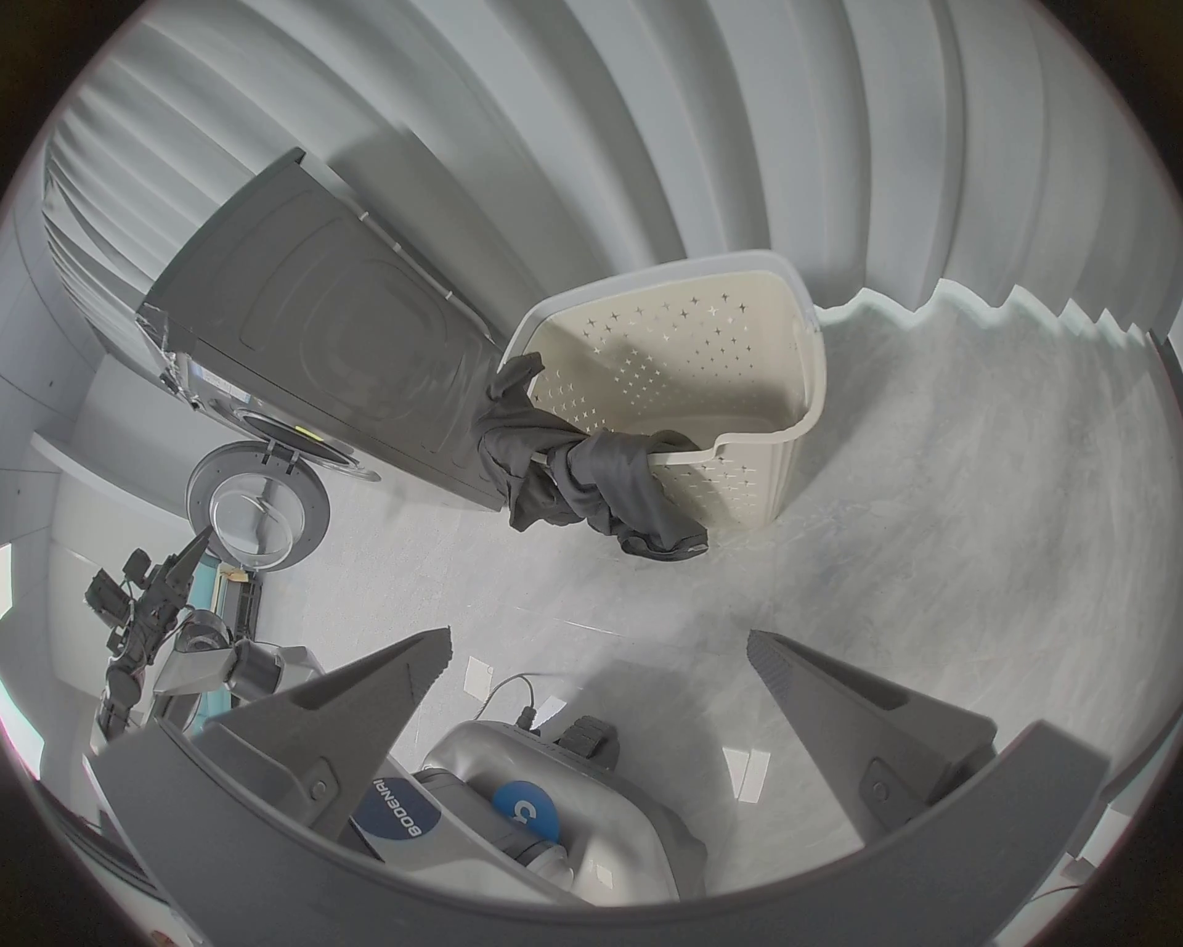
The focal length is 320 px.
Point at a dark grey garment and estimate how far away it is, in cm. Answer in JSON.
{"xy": [597, 478], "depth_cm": 32.7}
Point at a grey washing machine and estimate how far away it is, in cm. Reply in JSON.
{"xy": [314, 356], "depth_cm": 40.6}
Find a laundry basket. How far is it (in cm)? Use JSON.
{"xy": [708, 350], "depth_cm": 46.9}
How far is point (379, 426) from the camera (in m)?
0.52
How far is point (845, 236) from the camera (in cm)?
42.9
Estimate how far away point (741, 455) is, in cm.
27.3
